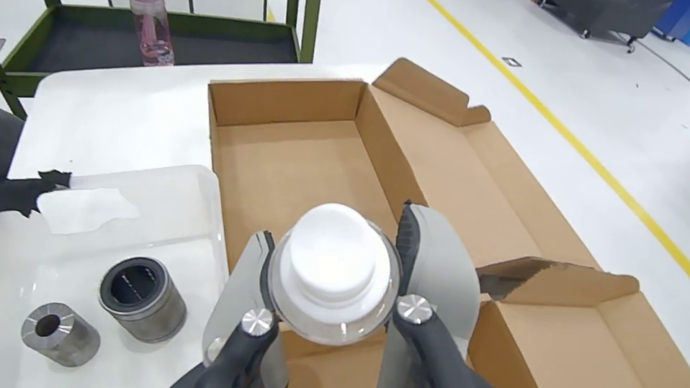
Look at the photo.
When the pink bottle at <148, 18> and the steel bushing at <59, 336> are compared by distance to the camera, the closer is the steel bushing.
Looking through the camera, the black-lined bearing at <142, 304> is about 26 centimetres away.
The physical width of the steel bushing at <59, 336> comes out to 4 centimetres.
